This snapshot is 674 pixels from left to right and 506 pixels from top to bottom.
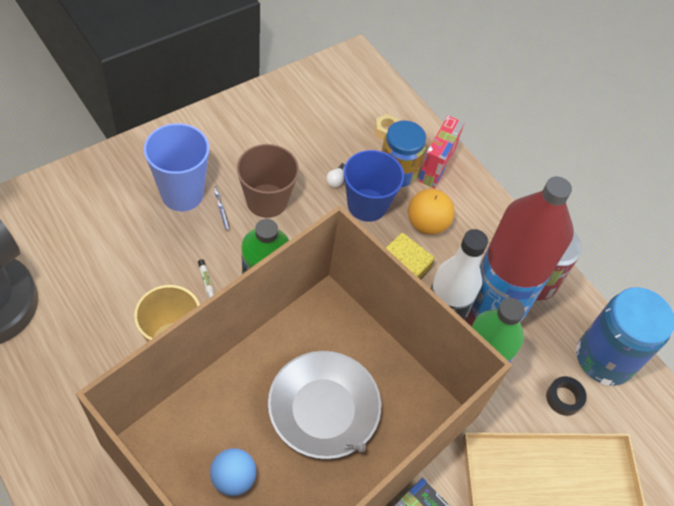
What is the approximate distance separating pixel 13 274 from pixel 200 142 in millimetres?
320

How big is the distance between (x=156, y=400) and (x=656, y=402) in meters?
0.690

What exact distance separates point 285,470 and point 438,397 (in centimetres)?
23.2

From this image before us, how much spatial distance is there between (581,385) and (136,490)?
60.8cm

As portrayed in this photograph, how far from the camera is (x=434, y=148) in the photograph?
4.053 ft

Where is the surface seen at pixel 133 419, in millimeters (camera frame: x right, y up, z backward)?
(-262, -214, -1031)

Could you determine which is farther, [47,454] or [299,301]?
[299,301]

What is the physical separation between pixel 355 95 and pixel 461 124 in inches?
8.35

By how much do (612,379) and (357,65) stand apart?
689 millimetres

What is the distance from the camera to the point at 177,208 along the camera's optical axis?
47.88 inches

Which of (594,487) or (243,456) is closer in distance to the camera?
(243,456)

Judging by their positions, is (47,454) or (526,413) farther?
(526,413)

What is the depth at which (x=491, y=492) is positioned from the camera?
1.034m

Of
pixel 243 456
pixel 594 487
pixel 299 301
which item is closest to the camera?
pixel 243 456

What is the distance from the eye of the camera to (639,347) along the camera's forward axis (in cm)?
103.1

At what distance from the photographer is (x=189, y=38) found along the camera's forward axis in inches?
73.11

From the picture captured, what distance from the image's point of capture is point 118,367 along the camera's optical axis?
0.901m

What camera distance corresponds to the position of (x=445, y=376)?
1084 millimetres

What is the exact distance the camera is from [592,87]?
2.366 m

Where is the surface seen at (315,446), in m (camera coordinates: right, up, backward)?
(-0.028, -0.249, -1.032)

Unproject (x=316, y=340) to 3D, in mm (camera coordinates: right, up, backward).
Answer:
(-29, -123, -1126)

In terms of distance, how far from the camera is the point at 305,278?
112.6 centimetres

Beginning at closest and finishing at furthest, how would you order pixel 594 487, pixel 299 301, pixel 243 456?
pixel 243 456, pixel 594 487, pixel 299 301
